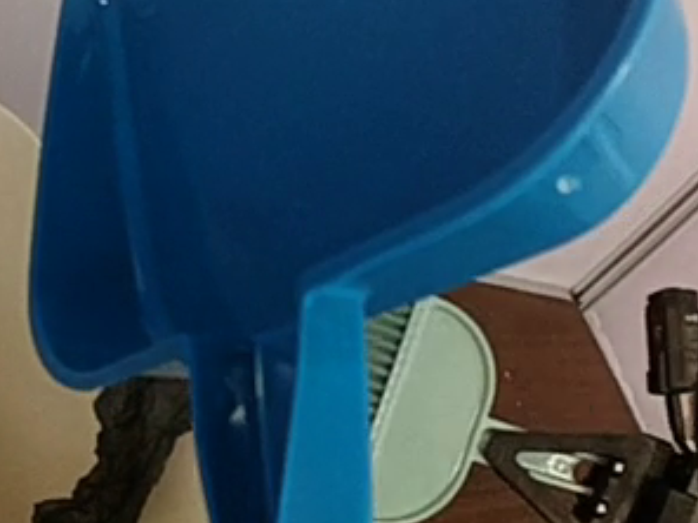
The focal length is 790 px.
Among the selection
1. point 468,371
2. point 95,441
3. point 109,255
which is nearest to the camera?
point 109,255

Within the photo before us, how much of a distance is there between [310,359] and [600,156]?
3.6 cm

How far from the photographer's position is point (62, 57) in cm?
15.2

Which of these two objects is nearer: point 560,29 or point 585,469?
point 560,29

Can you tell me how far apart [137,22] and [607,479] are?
0.301 meters

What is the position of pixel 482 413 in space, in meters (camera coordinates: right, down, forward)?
(0.066, 0.075, 0.385)

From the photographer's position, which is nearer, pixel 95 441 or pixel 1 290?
pixel 95 441

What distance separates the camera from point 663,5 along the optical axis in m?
0.069

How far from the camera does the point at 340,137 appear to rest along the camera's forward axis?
0.115 m

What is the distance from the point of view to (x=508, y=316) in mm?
899

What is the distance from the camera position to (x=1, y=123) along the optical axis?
26.3 centimetres

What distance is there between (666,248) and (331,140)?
98.0cm

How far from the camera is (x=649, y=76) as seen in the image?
7.1cm

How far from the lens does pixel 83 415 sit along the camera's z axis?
27.3cm

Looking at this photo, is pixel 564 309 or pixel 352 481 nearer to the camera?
pixel 352 481

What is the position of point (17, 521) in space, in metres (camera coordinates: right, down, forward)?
(-0.145, 0.115, 0.316)

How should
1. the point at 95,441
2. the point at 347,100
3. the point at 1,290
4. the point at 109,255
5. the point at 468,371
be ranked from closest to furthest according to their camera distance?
the point at 347,100, the point at 109,255, the point at 95,441, the point at 1,290, the point at 468,371

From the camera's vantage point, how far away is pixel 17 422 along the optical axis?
12.11 inches

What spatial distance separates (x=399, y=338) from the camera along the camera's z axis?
15.36 inches

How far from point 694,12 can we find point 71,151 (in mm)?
744

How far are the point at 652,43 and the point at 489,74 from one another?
32mm

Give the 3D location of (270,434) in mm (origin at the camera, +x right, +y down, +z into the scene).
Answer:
(-9, 21, 93)

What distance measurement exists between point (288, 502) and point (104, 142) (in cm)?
9.6
